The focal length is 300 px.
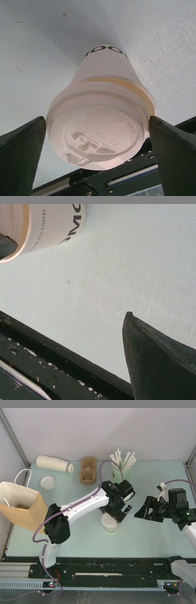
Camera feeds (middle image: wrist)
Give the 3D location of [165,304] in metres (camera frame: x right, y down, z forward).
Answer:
(0.067, 0.002, 0.316)

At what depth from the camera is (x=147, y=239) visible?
12.18 inches

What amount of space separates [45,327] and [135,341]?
290mm

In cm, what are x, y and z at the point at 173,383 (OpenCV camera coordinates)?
(2.2, 2.4, 9.5)

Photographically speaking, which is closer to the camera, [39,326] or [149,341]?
[149,341]

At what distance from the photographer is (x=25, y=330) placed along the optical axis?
43.3cm

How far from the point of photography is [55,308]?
39.0 centimetres

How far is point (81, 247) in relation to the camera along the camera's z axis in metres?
0.350

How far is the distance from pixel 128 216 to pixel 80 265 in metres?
0.081

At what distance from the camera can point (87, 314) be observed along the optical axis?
1.203 ft

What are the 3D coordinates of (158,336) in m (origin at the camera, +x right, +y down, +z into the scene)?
(0.022, 0.013, 0.118)

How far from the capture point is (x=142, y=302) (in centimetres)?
32.9

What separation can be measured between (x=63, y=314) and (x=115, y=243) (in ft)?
0.385

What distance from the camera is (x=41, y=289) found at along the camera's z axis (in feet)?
1.294

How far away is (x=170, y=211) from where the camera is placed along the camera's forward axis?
0.961ft

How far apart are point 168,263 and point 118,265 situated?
53mm

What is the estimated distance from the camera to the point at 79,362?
39.5 centimetres

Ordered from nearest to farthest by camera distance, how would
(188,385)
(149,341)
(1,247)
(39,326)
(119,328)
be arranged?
1. (188,385)
2. (149,341)
3. (1,247)
4. (119,328)
5. (39,326)

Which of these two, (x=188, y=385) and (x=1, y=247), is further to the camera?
(x=1, y=247)

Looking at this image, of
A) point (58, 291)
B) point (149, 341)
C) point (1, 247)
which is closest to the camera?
point (149, 341)

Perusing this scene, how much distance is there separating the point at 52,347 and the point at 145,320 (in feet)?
0.483

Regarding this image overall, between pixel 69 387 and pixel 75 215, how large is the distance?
0.227 meters

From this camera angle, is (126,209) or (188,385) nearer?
(188,385)
